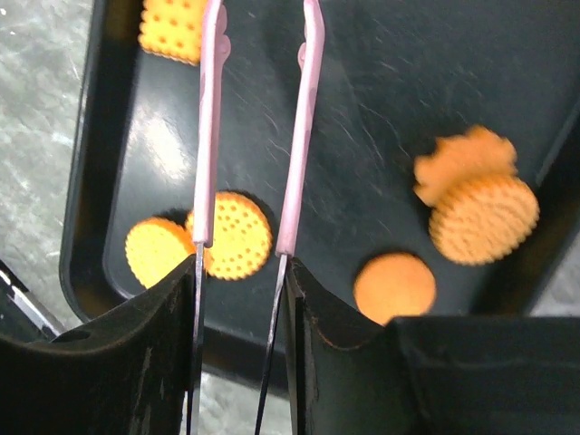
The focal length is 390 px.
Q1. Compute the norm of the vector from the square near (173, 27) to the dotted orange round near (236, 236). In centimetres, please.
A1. 10.8 cm.

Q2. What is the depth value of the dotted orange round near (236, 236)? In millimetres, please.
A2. 210 mm.

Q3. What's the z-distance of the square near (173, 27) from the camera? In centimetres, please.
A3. 18.3 cm.

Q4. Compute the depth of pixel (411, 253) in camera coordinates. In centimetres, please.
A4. 21.9 cm.

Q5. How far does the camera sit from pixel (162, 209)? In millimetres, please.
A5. 221 mm.

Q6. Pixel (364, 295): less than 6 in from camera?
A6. No.

